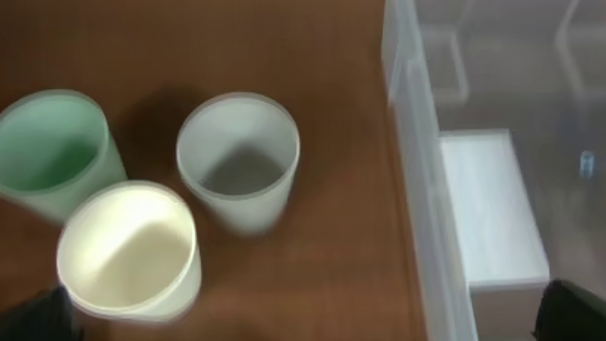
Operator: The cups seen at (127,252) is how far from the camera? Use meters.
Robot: 0.342 meters.
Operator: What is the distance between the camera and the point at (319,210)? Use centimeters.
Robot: 38.1 centimeters.
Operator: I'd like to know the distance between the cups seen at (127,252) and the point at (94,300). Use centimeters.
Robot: 5.9 centimeters.
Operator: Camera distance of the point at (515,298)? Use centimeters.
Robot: 35.0 centimeters.
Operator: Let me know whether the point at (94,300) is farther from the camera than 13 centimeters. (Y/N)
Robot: Y.
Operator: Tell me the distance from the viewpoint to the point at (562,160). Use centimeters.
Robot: 39.8 centimeters.
